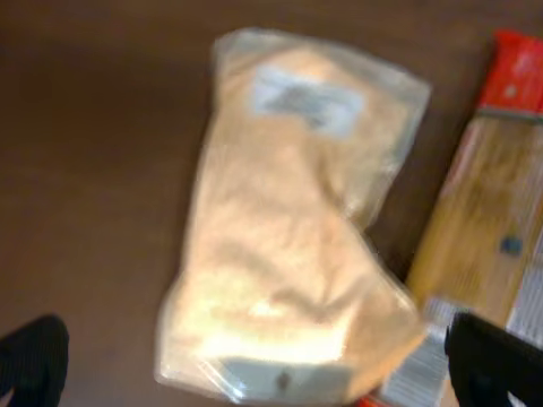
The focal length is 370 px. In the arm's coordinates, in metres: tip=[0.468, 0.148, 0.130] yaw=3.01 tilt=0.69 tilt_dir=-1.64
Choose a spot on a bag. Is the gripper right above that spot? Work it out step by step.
Bag: pixel (292, 227)
Where the gripper would land: (278, 310)
Gap right in the picture ≈ 0.007 m
Gap up in the picture ≈ 0.046 m
Picture right, in the arm's axes = (cos(yaw), sin(yaw)) = (cos(3.01), sin(3.01)) = (-0.991, 0.131)
Picture up, in the arm's axes = (-sin(yaw), cos(yaw)) = (-0.131, -0.991)
Move = gap right × picture right + gap up × picture up = 0.007 × (-0.991, 0.131) + 0.046 × (-0.131, -0.991) = (-0.013, -0.045) m
Target = tip + move = (0.468, 0.148) + (-0.013, -0.045) = (0.455, 0.103) m
Distance to move = √((-0.013)² + (-0.045)²) = 0.047 m
Lined up (within 0.02 m)? 0.047 ≥ 0.02, so no
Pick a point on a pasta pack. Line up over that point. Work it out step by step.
Pasta pack: pixel (541, 215)
Where the gripper would land: (278, 310)
Gap right in the picture ≈ 0.147 m
Gap up in the picture ≈ 0.053 m
Picture right, in the arm's axes = (cos(yaw), sin(yaw)) = (cos(3.01), sin(3.01)) = (-0.991, 0.131)
Picture up, in the arm's axes = (-sin(yaw), cos(yaw)) = (-0.131, -0.991)
Move = gap right × picture right + gap up × picture up = 0.147 × (-0.991, 0.131) + 0.053 × (-0.131, -0.991) = (-0.153, -0.033) m
Target = tip + move = (0.468, 0.148) + (-0.153, -0.033) = (0.315, 0.115) m
Distance to move = √((-0.153)² + (-0.033)²) = 0.157 m
Already lined up (within 0.02 m)? 0.157 ≥ 0.02, so no
